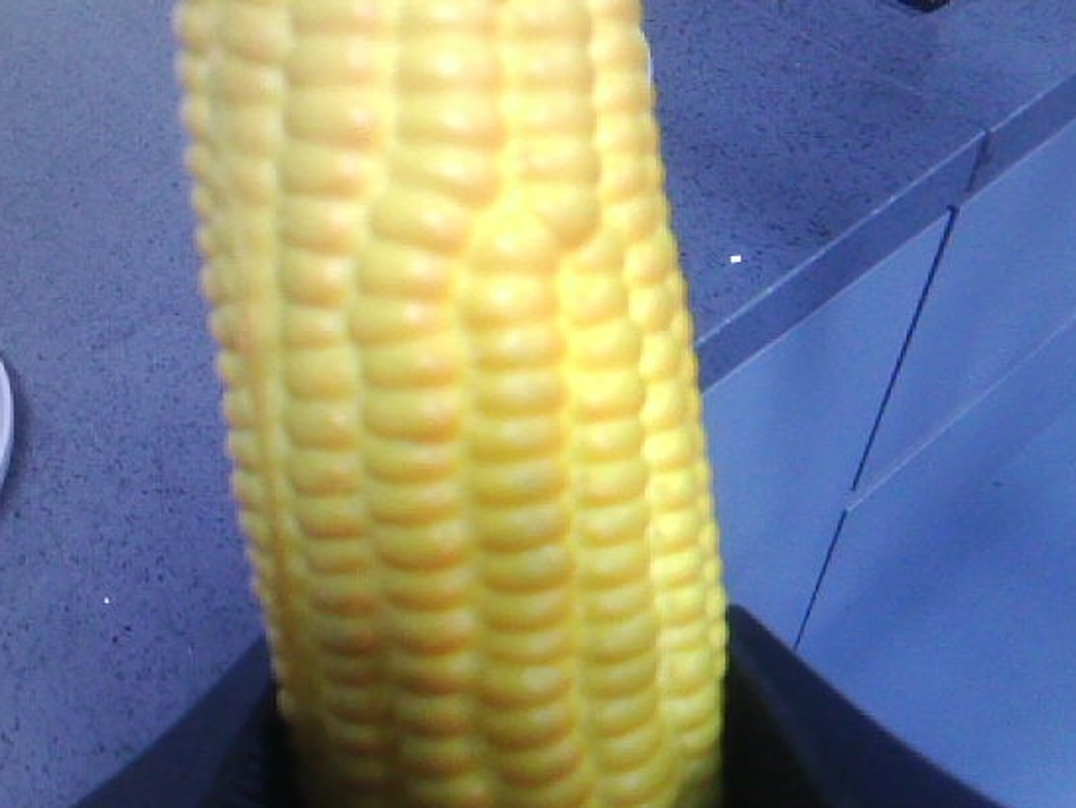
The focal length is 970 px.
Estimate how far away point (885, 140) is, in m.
0.540
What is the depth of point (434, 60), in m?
0.075
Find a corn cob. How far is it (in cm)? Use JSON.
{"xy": [442, 276], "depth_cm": 7.6}
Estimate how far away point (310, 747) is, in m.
0.091
